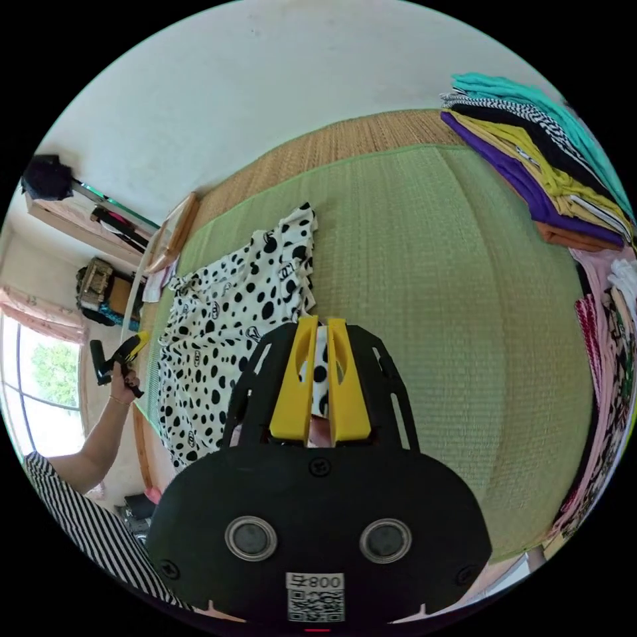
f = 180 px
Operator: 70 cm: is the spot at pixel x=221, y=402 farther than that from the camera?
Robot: No.
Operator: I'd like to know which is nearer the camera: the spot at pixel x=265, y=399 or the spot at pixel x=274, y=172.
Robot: spot at pixel x=265, y=399
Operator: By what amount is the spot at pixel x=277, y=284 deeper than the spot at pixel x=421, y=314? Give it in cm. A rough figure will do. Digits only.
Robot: 9
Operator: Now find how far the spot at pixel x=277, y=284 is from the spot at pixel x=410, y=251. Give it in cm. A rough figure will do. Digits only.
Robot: 21
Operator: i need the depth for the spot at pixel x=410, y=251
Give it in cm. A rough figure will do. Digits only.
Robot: 22
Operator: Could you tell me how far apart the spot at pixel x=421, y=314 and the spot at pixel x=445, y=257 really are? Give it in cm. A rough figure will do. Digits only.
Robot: 9
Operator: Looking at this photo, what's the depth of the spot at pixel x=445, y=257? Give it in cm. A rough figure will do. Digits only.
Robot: 20
